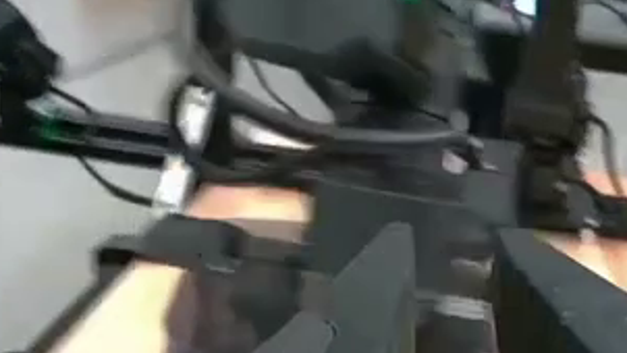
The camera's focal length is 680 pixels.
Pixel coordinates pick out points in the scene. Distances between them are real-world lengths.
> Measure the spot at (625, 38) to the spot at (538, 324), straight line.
Around 100.6 cm.
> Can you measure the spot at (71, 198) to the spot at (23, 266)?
Around 44.2 cm.
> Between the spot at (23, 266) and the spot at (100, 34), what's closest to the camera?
The spot at (23, 266).
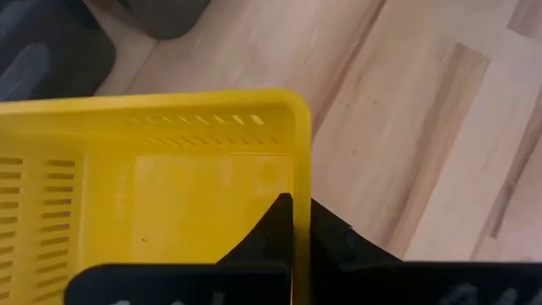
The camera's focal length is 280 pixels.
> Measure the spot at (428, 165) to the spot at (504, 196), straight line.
Around 6.0 cm.
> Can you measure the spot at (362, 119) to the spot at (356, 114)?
Around 0.6 cm.
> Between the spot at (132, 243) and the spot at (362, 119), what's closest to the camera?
The spot at (132, 243).
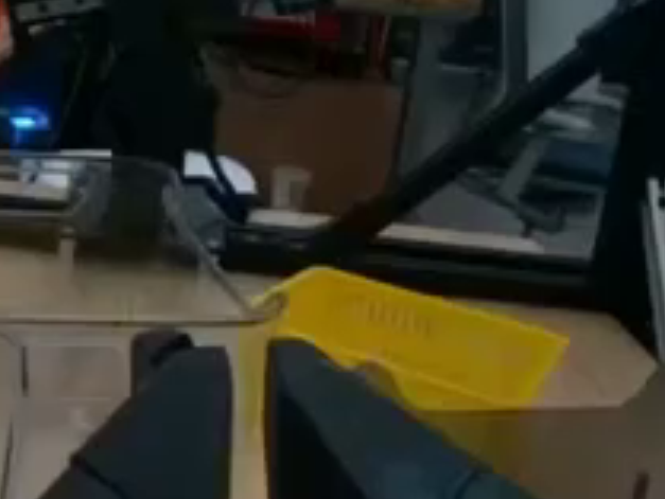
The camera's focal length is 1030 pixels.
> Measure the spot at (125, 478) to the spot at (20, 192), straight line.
Around 78.5 cm.
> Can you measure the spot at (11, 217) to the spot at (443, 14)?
Around 167.0 cm.
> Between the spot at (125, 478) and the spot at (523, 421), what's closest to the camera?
The spot at (125, 478).
